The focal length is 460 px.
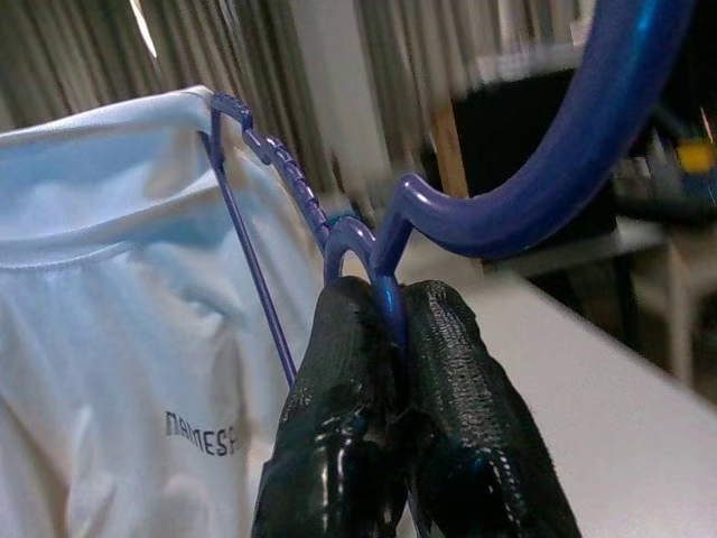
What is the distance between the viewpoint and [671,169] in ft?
3.011

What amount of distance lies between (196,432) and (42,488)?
4.39 inches

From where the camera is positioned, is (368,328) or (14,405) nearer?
(368,328)

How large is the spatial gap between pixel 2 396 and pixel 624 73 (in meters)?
0.357

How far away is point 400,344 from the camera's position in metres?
0.076

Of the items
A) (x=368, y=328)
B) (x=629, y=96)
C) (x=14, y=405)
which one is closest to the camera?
(x=629, y=96)

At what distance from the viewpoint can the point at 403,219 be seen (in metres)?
0.073

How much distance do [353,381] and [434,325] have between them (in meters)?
0.018

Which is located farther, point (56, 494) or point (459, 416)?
point (56, 494)

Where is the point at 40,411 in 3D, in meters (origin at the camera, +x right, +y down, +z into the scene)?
(-0.202, 0.094, 0.286)

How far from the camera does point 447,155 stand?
0.974 meters

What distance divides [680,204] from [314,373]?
100.8 cm

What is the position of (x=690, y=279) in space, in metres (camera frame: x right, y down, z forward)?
(0.670, 0.030, 0.901)

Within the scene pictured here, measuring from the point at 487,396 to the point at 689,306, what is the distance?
45.12 inches

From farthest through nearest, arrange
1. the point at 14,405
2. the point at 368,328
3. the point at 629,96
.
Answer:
the point at 14,405
the point at 368,328
the point at 629,96

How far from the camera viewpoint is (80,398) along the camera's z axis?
28.3 centimetres

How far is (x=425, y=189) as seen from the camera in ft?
0.229

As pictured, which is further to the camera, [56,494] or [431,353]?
[56,494]

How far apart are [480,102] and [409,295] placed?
0.850 m

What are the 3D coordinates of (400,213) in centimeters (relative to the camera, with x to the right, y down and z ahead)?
(0.7, -0.8, 7.3)

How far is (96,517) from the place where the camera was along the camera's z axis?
0.927 ft

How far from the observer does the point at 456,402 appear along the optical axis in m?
0.061

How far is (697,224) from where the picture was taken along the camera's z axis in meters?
0.819
